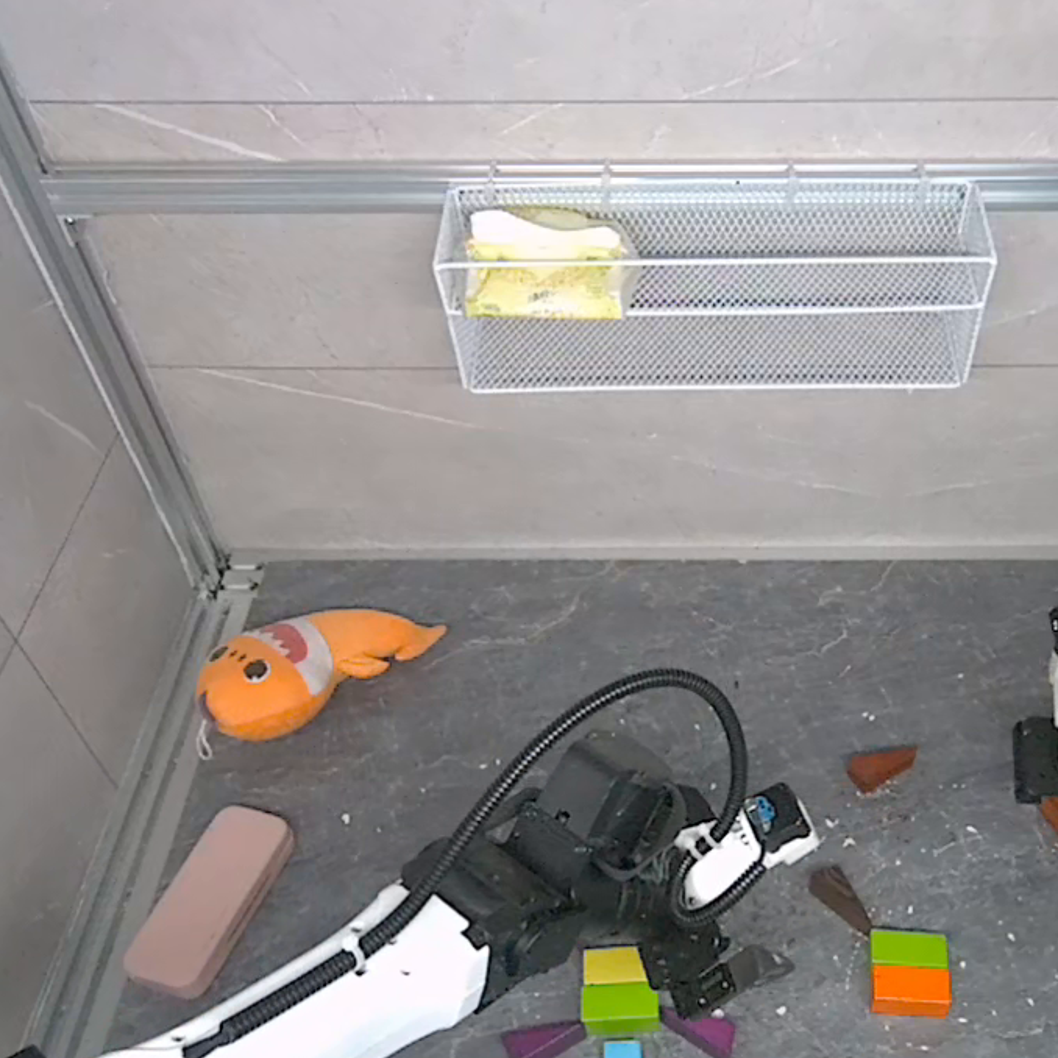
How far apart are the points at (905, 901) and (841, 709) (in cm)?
21.1
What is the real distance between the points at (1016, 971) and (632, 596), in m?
0.533
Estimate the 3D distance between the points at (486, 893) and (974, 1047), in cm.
48.9
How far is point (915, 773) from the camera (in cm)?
105.5
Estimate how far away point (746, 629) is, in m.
1.174
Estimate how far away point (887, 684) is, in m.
1.123
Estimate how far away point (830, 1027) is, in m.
0.905
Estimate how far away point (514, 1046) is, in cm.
87.4
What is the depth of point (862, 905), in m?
0.955
